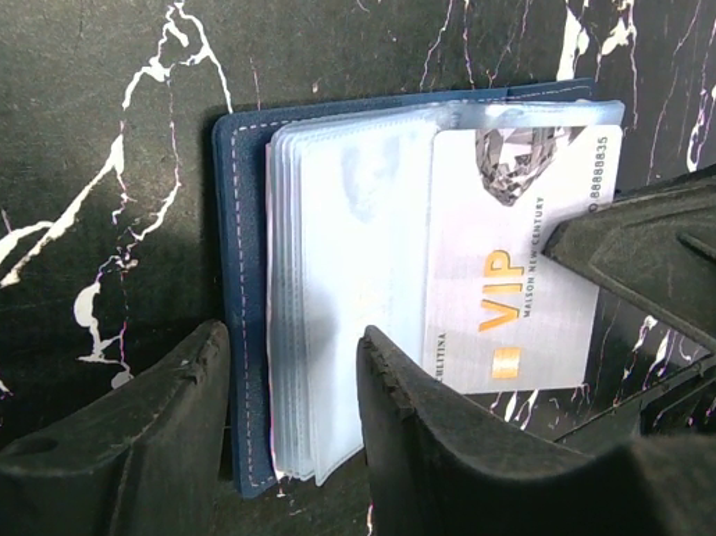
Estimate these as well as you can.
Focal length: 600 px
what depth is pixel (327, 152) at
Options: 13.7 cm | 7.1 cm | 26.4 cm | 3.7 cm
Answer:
13.7 cm
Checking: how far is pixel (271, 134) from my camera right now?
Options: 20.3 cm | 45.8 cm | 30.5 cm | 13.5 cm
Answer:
13.5 cm
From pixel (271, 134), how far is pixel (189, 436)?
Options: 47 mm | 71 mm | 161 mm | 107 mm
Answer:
71 mm
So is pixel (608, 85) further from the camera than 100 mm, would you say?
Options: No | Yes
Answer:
Yes
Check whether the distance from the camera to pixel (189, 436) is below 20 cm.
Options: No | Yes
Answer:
Yes
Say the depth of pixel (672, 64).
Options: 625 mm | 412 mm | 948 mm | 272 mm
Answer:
272 mm
